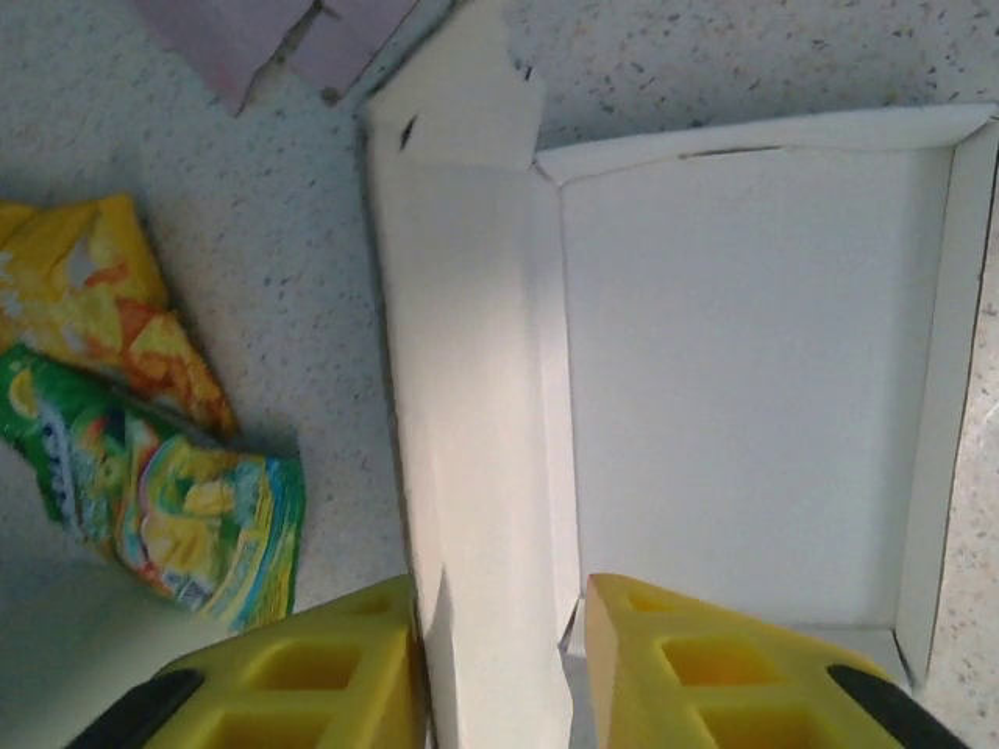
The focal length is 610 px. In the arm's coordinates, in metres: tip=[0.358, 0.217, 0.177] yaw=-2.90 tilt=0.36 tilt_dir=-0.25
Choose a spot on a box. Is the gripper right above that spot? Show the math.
Box: at (681, 350)
Spot straight below the gripper: (638, 354)
Gap right in the image ≈ 0.016 m
Gap up in the image ≈ 0.003 m
Image right, in the arm's axes = (cos(yaw), sin(yaw)) = (cos(-2.90), sin(-2.90)) = (-0.971, -0.239)
Image up, in the arm's axes = (-sin(yaw), cos(yaw)) = (0.239, -0.971)
Move = gap right × image right + gap up × image up = 0.016 × (-0.971, -0.239) + 0.003 × (0.239, -0.971) = (-0.015, -0.007) m
New position = tip + move = (0.358, 0.217) + (-0.015, -0.007) = (0.343, 0.210) m
Distance to move = √((-0.015)² + (-0.007)²) = 0.017 m
Lined up (within 0.02 m)? 0.017 < 0.02, so yes
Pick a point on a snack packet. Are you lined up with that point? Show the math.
Snack packet: at (203, 521)
Spot straight below the gripper: (638, 354)
Gap right in the image ≈ -0.201 m
Gap up in the image ≈ -0.089 m
Image right, in the arm's axes = (cos(yaw), sin(yaw)) = (cos(-2.90), sin(-2.90)) = (-0.971, -0.239)
Image up, in the arm's axes = (-sin(yaw), cos(yaw)) = (0.239, -0.971)
Move = gap right × image right + gap up × image up = -0.201 × (-0.971, -0.239) + (-0.089) × (0.239, -0.971) = (0.174, 0.134) m
New position = tip + move = (0.358, 0.217) + (0.174, 0.134) = (0.532, 0.351) m
Distance to move = √(0.174² + 0.134²) = 0.220 m
Lined up (within 0.02 m)? 0.220 ≥ 0.02, so no
